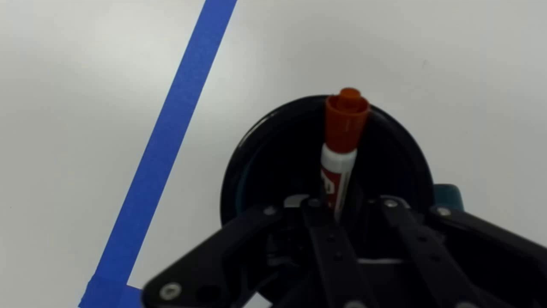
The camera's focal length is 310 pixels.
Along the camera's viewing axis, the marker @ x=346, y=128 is 13.9 centimeters out.
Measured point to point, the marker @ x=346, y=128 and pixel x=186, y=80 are 15.1 centimeters apart.
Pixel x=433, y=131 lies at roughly 24.8 centimeters from the camera.
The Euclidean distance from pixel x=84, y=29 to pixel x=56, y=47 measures 2.5 centimeters.
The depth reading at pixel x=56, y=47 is 24.3 centimeters.
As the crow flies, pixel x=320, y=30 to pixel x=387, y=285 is 21.5 centimeters.
